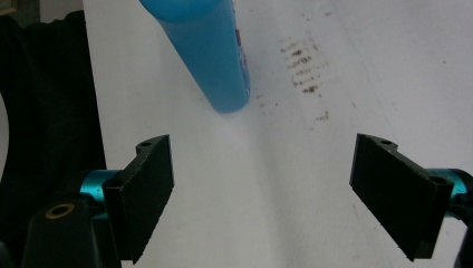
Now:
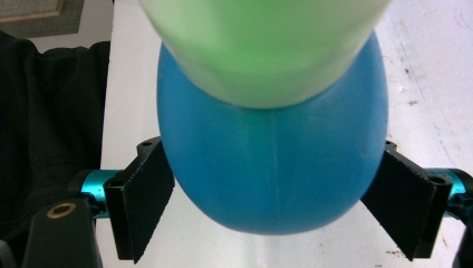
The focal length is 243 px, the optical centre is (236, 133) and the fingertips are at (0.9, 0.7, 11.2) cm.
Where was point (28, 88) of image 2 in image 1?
[23, 52]
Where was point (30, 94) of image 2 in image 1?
[27, 55]
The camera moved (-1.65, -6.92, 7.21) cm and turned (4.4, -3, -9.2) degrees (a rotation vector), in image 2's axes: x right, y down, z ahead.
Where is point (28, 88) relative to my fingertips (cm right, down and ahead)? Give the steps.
Match in image 1: (23, 52)
Lens distortion: small
Corrected for the turn = (23, 52) rotated by (-4.4, 3, 9.2) degrees = (63, 45)
Parallax in y = 45 - 88 = -43 px
Pixels from centre = 45 - 133 = -88 px
Depth = (focal length * move down - pixels from centre * move ahead) / parallax = (243 * (-6.92) - (-88) * 7.21) / (-43) = (-1681.56 - (-634.48)) / (-43) = -1047.08 / (-43) = 24.4 cm
Right of the camera ≈ -21.1 cm
Down from the camera ≈ -4.6 cm
From the fingertips = (right, down, depth) - fingertips = (-21.1, -4.6, 24.4) - (0.9, 0.7, 11.2) = (-22.0, -5.3, 13.2) cm
Would the fingertips close on that exact spot? no
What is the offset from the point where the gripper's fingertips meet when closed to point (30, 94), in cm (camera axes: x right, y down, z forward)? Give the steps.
Match in image 1: (27, 55)
Lens distortion: small
Corrected for the turn = (27, 55) rotated by (-4.4, 3, 9.2) degrees = (65, 49)
Parallax in y = 49 - 94 = -45 px
Pixels from centre = 49 - 133 = -84 px
Depth = (focal length * move down - pixels from centre * move ahead) / parallax = (243 * (-6.92) - (-84) * 7.21) / (-45) = (-1681.56 - (-605.64)) / (-45) = -1075.92 / (-45) = 23.9 cm
Right of the camera = (x - centre x) * depth / focal length = (30 - 236) * 23.9 / 243 = -20.3 cm
Down from the camera = (y - centre y) * depth / focal length = (94 - 133) * 23.9 / 243 = -3.8 cm
From the fingertips = (right, down, depth) - fingertips = (-20.3, -3.8, 23.9) - (0.9, 0.7, 11.2) = (-21.2, -4.5, 12.7) cm
Would the fingertips close on that exact spot? no
